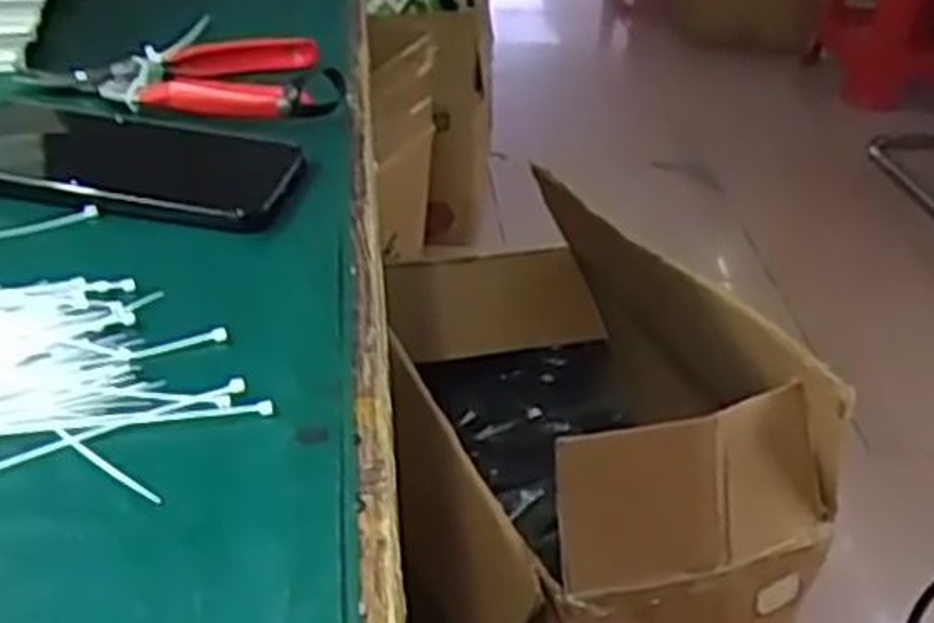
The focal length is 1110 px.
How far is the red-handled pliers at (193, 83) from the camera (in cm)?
59.1
